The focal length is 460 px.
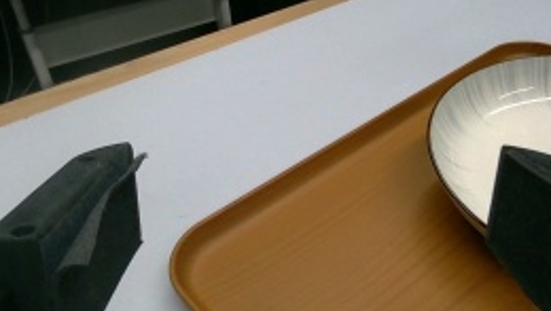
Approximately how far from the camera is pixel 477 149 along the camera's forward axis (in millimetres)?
267

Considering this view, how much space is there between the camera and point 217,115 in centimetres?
36.7

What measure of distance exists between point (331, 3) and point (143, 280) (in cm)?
50.2

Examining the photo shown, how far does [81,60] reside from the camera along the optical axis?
1.607 metres

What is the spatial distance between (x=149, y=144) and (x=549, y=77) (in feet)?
0.916

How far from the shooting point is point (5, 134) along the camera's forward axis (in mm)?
366

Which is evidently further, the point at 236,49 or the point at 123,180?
the point at 236,49

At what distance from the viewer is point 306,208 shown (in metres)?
0.267

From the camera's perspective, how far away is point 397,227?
0.820 feet

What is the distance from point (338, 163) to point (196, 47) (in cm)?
29.9

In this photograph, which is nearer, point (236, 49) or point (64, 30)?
point (236, 49)

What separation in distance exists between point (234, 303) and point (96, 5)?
160.2 centimetres

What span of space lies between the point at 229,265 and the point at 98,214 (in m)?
0.162

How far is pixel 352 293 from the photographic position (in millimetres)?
217

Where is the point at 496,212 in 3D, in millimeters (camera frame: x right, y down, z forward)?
(47, 12, 98)

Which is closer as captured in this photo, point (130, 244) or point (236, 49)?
point (130, 244)

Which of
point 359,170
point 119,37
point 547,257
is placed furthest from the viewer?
point 119,37

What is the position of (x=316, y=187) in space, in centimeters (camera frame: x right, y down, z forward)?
(2.5, 1.9, 28.2)

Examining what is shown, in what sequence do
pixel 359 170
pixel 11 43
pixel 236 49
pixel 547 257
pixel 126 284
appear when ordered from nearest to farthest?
pixel 547 257 → pixel 126 284 → pixel 359 170 → pixel 236 49 → pixel 11 43

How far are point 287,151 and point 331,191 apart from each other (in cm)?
5.6

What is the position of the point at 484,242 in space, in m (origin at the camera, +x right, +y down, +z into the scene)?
(0.107, 0.044, 0.237)

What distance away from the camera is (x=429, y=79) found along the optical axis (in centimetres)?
39.8

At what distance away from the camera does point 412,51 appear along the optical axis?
1.470ft
